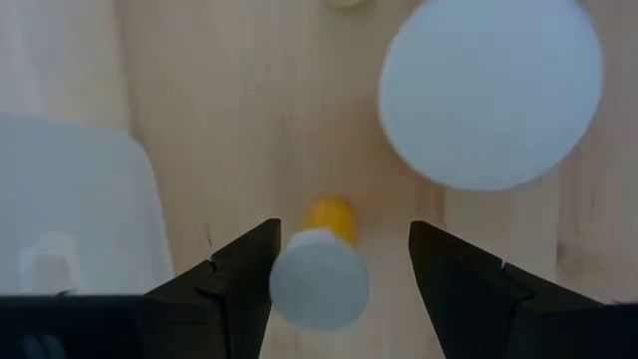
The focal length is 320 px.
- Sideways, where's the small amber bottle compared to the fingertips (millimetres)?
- That's 11 millimetres to the left.
